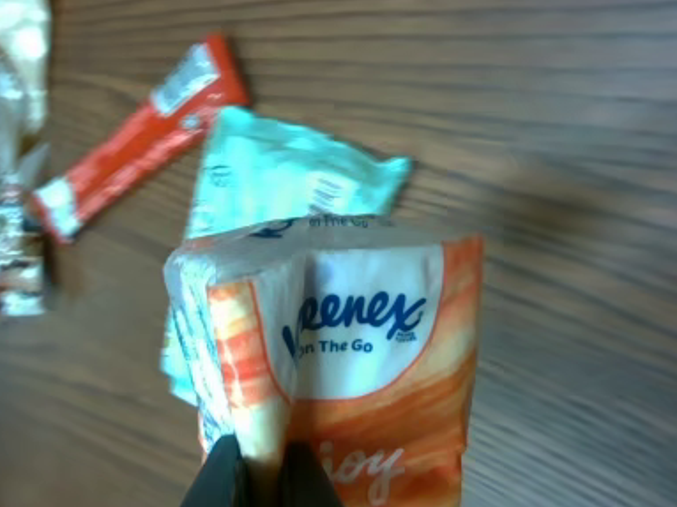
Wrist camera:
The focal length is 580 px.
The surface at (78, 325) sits thirty-two centimetres from the camera.
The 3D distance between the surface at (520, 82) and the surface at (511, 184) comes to three centimetres.
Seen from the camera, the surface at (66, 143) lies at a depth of thirty centimetres.
